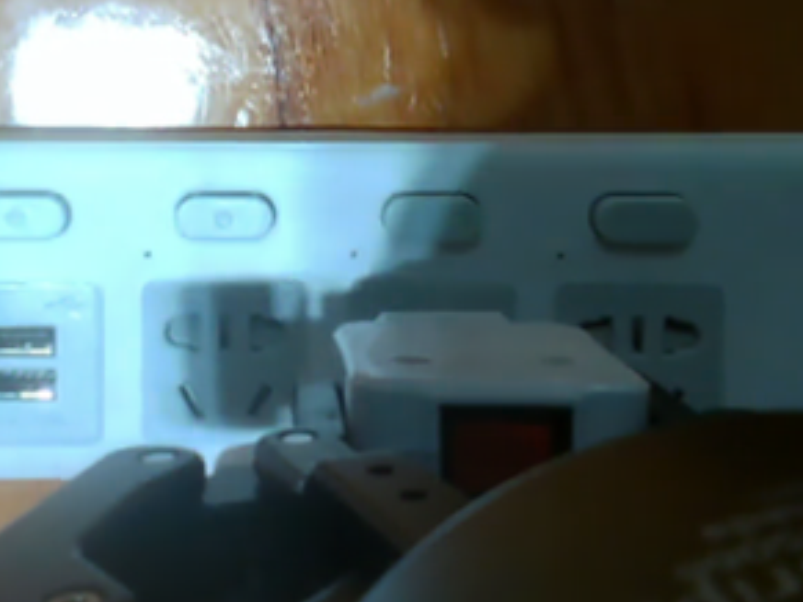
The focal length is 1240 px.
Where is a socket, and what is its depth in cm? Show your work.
Position in the image: (222, 324)
Edges: (144, 361), (302, 361)
Size in pixels = 302 - 144 = 158 px
Real size ≈ 3.2 cm
Depth = focal length × real size / size in pixels = 1240 × 3.2 / 158 = 25.1 cm
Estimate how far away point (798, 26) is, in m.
0.28
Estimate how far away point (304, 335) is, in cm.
25.4
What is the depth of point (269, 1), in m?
0.28
